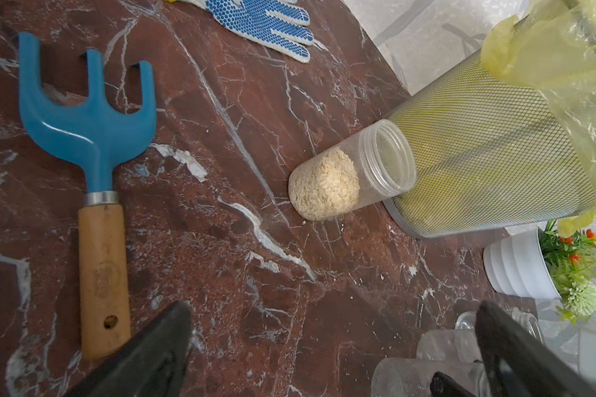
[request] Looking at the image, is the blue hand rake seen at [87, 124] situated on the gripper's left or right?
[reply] Left
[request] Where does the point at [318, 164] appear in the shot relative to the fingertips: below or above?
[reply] Above
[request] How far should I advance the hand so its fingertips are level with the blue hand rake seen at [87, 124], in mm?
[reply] 109 mm
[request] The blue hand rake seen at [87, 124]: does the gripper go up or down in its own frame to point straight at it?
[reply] Up
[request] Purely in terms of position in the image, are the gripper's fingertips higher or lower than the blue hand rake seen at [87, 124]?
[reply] Lower
